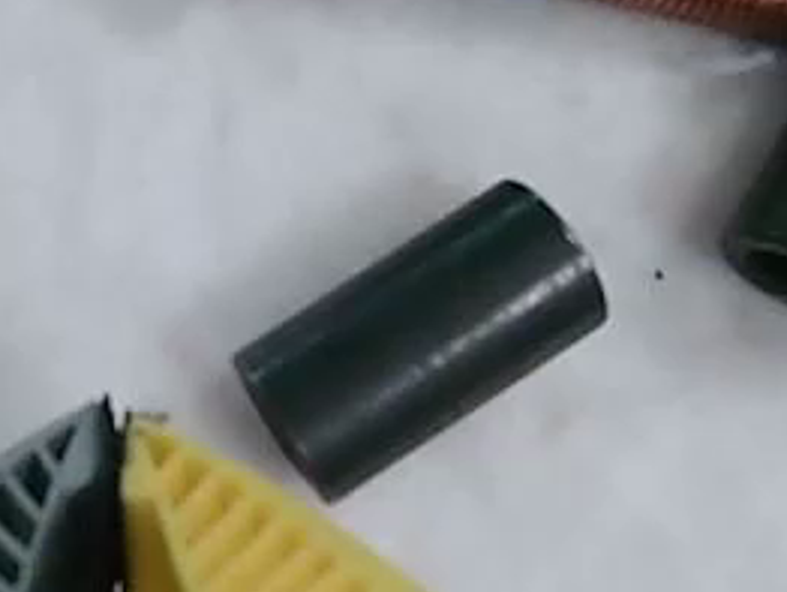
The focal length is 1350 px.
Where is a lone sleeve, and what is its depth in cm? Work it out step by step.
Position in the image: (419, 335)
Endpoints: (274, 434), (573, 237)
Size in the image = sqrt((573 - 274)^2 + (434 - 237)^2) = 358 px
Real size: about 3.8 cm
Depth = focal length * real size / size in the image = 1350 * 3.8 / 358 = 14.3 cm
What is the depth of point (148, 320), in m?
0.152
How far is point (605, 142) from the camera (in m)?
0.153
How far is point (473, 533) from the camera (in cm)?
14.9
